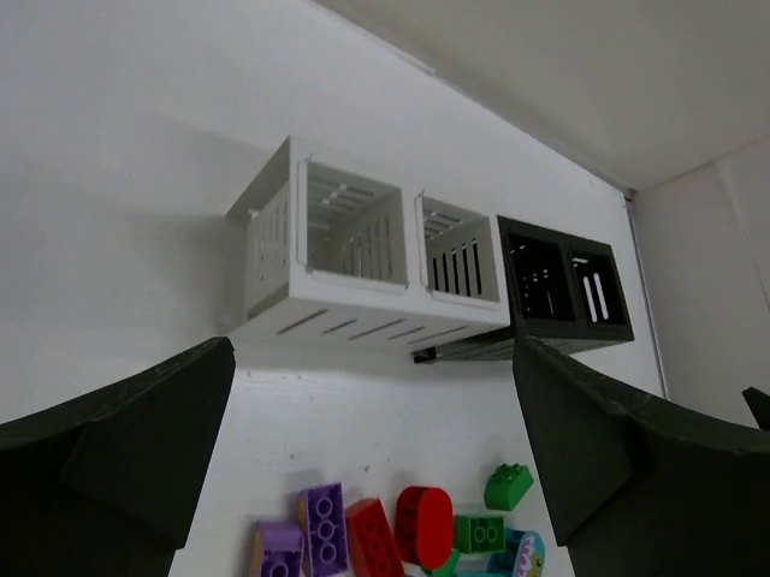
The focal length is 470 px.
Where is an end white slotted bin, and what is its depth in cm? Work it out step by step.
Location: (362, 261)
Endpoints: (246, 237), (501, 254)
Span in pixels = √((501 - 246)² + (254 - 237)²) = 256 px
Physical span ≈ 20.6 cm
Distance from the camera = focal length · physical span / span in pixels = 470 · 20.6 / 256 = 37.8 cm
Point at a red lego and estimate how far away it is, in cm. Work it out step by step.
Location: (373, 552)
Endpoints: (349, 549), (391, 535)
Span in pixels = √((391 - 349)² + (549 - 535)²) = 44 px
Physical span ≈ 3.6 cm
Distance from the camera = focal length · physical span / span in pixels = 470 · 3.6 / 44 = 38.5 cm
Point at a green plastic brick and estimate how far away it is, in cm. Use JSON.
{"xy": [511, 481], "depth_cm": 46.3}
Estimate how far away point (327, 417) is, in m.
0.398
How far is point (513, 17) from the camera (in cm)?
57.6
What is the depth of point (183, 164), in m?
0.385
